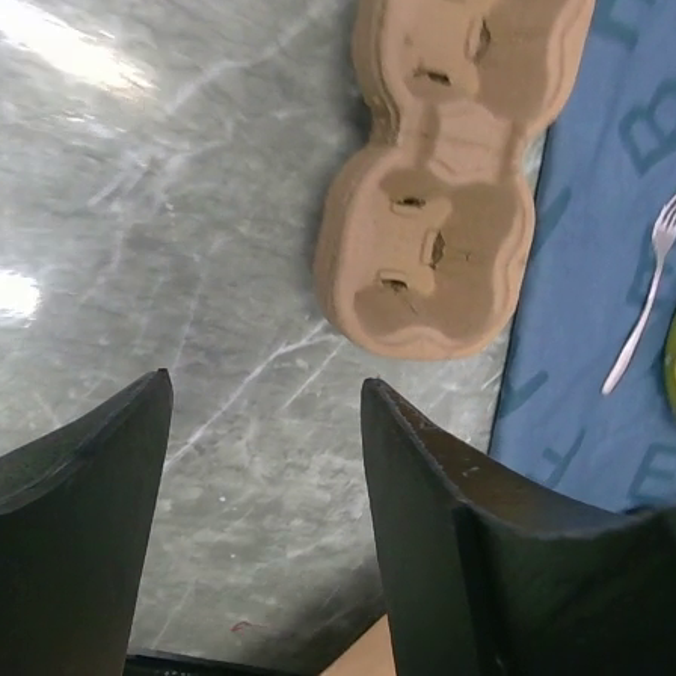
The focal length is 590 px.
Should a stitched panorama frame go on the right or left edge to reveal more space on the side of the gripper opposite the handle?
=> Left.
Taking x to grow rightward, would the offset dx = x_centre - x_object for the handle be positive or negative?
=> Negative.
